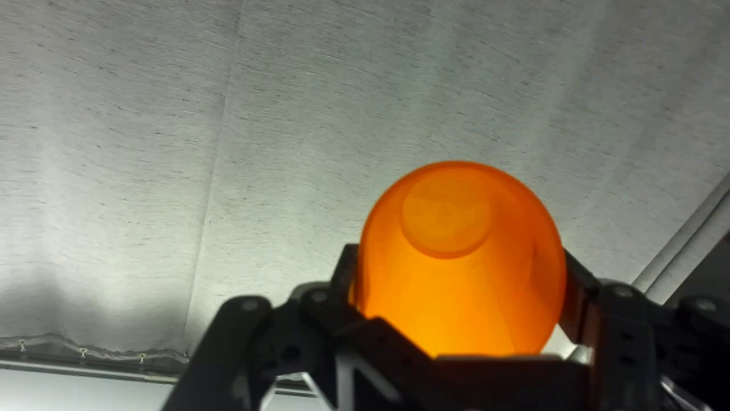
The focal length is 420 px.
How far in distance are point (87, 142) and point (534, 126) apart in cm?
111.0

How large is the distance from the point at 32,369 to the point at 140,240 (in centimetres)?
65.1

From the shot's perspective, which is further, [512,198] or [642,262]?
[642,262]

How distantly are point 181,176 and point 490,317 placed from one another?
1.08 metres

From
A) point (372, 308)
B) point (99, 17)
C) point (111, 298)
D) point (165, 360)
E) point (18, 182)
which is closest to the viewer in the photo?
point (372, 308)

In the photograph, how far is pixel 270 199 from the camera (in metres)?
1.15

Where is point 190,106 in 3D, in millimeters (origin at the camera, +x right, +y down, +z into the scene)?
(-419, -238, 998)

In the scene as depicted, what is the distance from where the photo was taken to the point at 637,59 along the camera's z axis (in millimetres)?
995

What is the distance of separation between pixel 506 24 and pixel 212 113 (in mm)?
716

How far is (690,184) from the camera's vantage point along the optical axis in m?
1.17

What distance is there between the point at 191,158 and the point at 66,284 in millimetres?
603

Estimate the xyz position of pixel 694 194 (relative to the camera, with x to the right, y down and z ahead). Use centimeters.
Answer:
(93.3, -3.3, 119.1)

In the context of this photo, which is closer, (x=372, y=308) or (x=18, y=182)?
(x=372, y=308)

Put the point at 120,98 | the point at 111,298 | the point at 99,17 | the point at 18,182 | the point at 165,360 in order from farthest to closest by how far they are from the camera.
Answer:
the point at 165,360, the point at 111,298, the point at 18,182, the point at 120,98, the point at 99,17

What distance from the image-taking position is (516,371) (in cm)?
9.1

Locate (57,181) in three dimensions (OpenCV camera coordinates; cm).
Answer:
(-78.9, -6.2, 107.1)

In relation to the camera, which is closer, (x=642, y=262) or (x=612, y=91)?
(x=612, y=91)

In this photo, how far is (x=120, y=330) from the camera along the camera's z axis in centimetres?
137.2

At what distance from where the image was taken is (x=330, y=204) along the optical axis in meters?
1.17

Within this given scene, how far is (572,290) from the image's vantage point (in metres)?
0.13

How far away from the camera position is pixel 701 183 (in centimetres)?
117.1

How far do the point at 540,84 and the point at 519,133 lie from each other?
0.13 metres

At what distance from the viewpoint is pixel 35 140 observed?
39.91 inches
